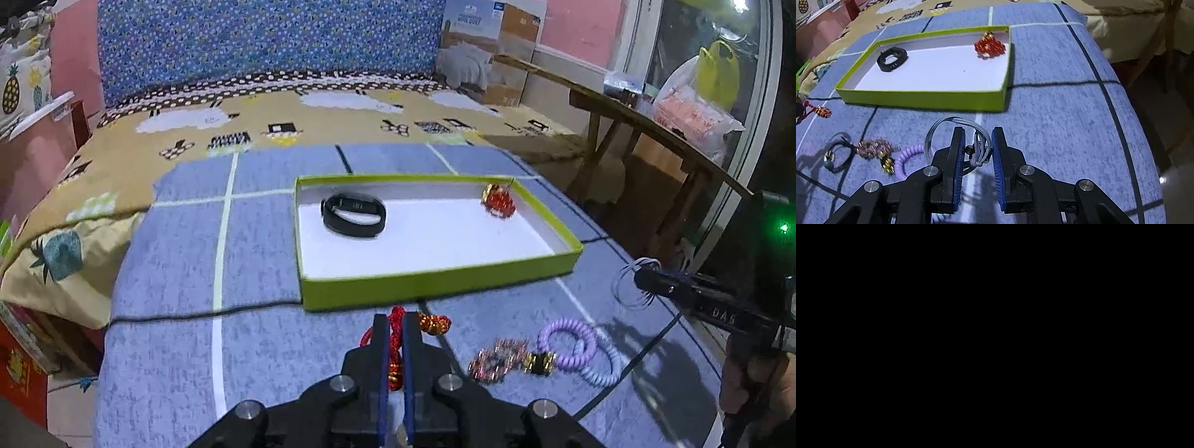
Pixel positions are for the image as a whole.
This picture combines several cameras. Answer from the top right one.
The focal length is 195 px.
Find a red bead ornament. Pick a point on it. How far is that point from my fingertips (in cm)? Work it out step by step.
Where the fingertips would meet: at (977, 138), depth ≈ 12.9 cm
Red bead ornament: at (989, 46), depth ≈ 29.3 cm
Ahead = object depth − fingertip depth = 29.3 − 12.9 = 16.4 cm
Right of the fingertips ≈ 2.0 cm
Down from the fingertips ≈ -9.4 cm
Distance = √(ahead² + right² + down²) = √(16.4² + 2.0² + (-9.4)²) = 19.0 cm
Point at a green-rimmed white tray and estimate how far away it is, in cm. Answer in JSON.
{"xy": [927, 98], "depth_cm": 22.3}
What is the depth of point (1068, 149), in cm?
16.4
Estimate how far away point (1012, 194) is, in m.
0.065
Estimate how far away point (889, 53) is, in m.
0.360
